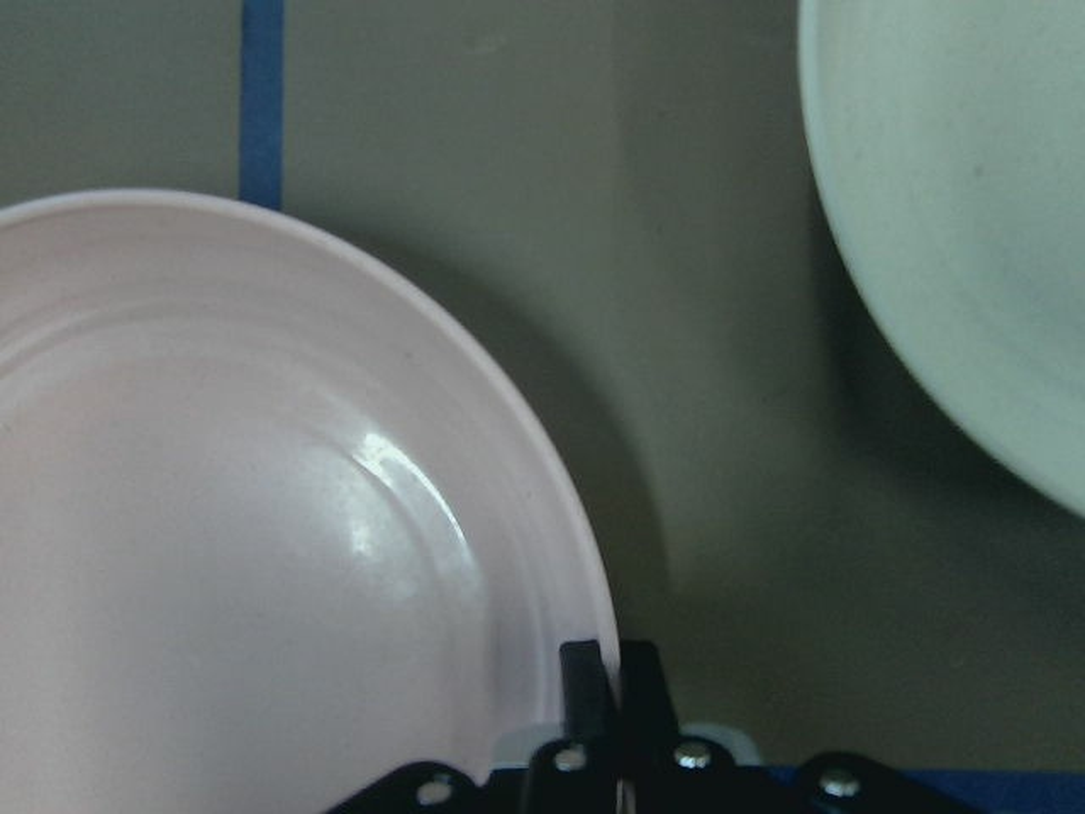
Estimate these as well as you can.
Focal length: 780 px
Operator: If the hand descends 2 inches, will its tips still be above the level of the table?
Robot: No
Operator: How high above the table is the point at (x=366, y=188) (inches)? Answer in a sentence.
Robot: Its height is 0 inches.
